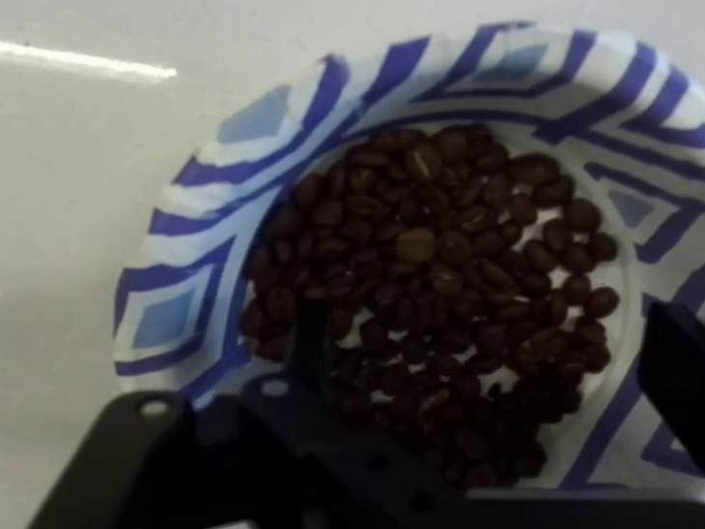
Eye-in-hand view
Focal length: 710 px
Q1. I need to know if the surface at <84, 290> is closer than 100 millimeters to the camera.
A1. No

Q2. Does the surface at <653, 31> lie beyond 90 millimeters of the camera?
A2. Yes

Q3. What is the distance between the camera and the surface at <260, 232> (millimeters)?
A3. Roughly 170 millimeters

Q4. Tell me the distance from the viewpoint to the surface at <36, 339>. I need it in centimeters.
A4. Roughly 19.2 centimeters

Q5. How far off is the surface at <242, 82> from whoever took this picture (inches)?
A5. Roughly 6.7 inches

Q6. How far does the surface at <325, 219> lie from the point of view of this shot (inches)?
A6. Roughly 6.7 inches

